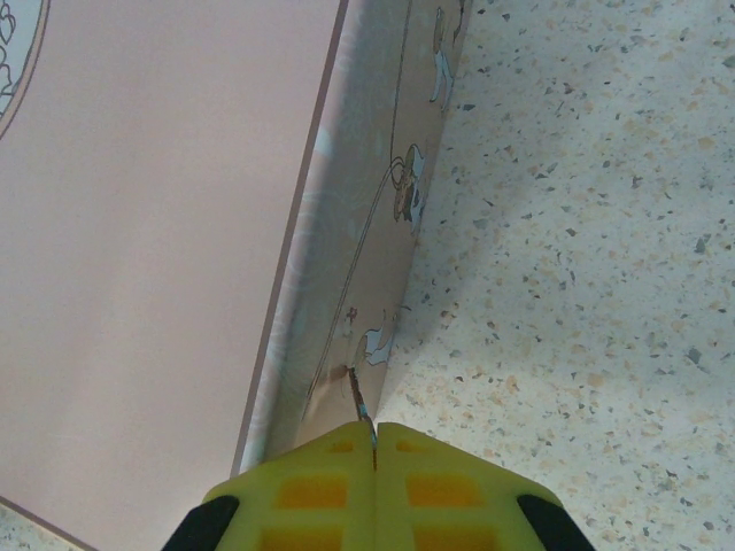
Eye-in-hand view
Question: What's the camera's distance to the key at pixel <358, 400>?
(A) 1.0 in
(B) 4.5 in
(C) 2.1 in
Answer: (B) 4.5 in

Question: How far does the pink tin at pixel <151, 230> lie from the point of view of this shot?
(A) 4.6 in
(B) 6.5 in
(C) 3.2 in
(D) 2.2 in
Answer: (C) 3.2 in

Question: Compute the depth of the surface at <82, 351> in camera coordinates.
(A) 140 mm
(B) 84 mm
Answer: (B) 84 mm

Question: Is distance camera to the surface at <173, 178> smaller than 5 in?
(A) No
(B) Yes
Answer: (B) Yes

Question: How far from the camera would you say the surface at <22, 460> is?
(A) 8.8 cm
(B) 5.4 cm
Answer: (A) 8.8 cm

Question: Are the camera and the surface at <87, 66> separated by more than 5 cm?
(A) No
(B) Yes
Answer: (B) Yes

